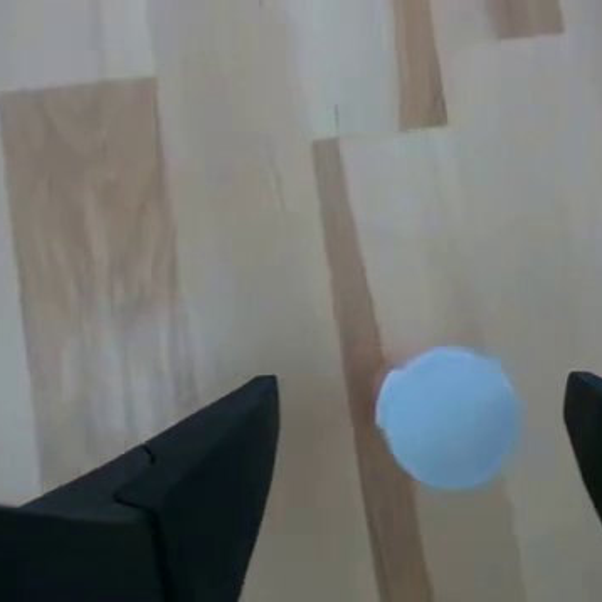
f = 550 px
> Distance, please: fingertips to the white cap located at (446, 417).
about 0.7 cm
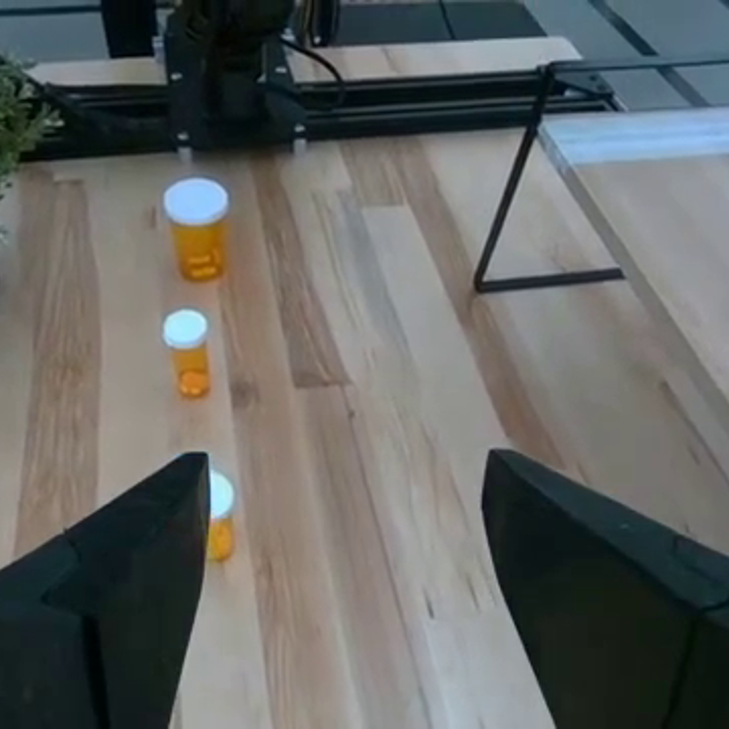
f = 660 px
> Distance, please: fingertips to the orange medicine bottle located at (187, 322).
about 30.6 cm
